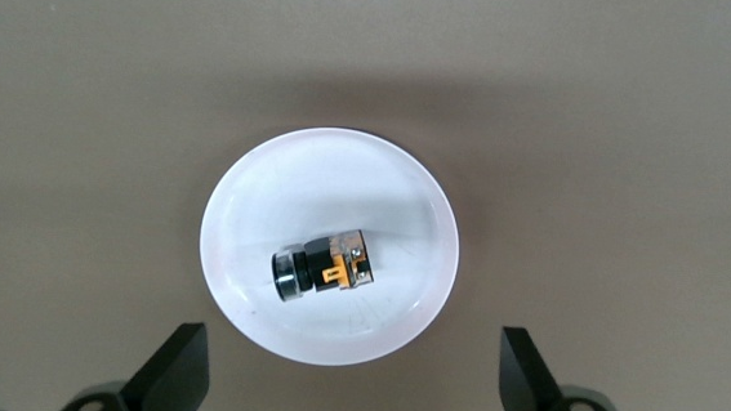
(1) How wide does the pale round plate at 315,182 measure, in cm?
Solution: 18.4 centimetres
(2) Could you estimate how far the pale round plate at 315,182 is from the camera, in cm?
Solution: 36.1 centimetres
